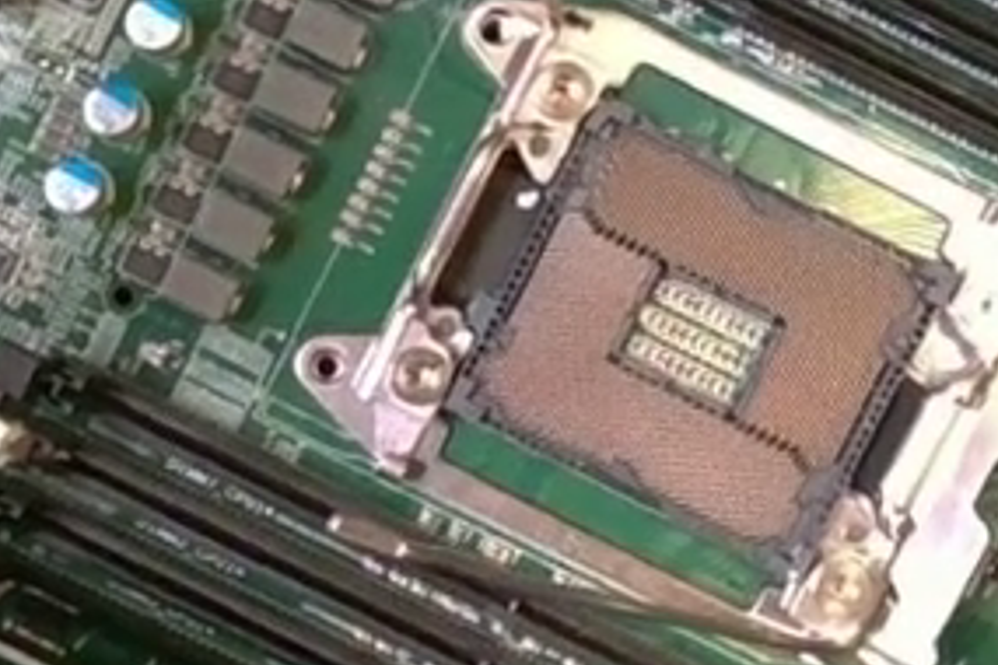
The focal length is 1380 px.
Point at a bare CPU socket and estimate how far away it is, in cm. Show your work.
Position in the image: (709, 337)
Opposite edges: (523, 253), (875, 424)
Span in pixels = √((875 - 523)² + (424 - 253)²) = 391 px
True span ≈ 5.8 cm
Depth = focal length × true span / span in pixels = 1380 × 5.8 / 391 = 20.5 cm
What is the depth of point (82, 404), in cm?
20.4
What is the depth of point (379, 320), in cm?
20.7
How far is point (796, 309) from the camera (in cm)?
20.4
